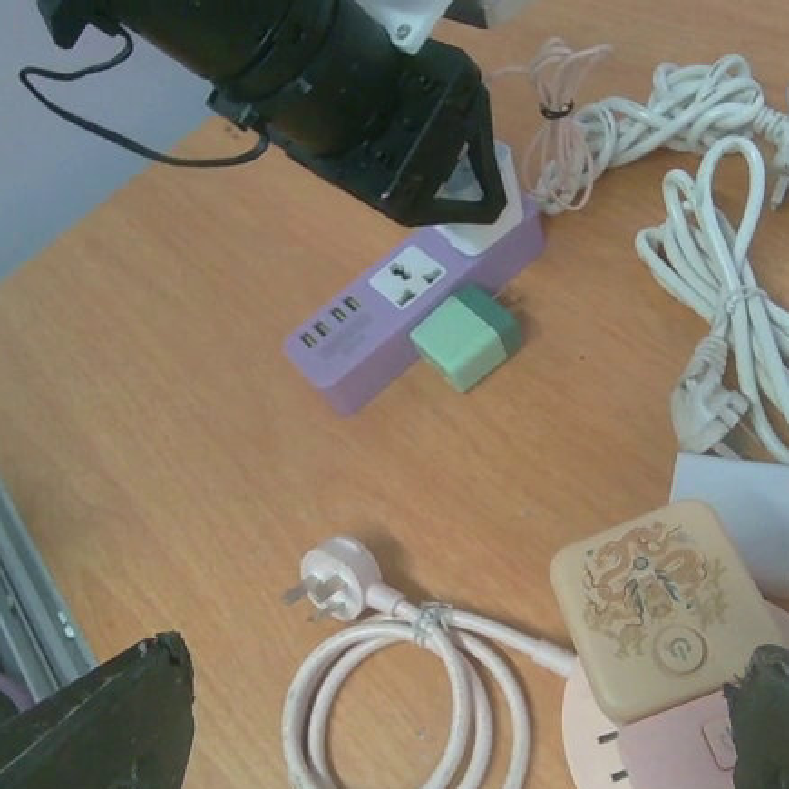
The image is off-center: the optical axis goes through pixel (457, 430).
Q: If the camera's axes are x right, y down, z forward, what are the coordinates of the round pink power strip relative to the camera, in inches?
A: (1.9, 4.4, 10.0)
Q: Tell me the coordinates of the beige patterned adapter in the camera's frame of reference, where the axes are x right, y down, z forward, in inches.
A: (2.4, 2.1, 8.3)
